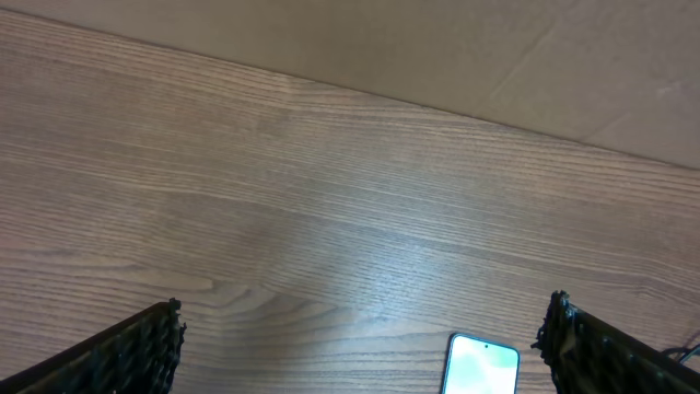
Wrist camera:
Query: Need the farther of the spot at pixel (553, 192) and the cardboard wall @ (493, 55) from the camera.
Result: The spot at pixel (553, 192)
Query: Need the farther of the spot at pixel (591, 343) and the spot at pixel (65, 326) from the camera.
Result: The spot at pixel (65, 326)
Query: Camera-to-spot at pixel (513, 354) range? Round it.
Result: ~38 cm
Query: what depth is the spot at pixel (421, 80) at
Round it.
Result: ~40 cm
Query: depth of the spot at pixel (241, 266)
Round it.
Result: ~38 cm
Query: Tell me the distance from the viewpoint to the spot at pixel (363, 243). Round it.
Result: ~40 cm
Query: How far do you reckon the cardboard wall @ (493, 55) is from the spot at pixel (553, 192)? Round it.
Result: ~19 cm
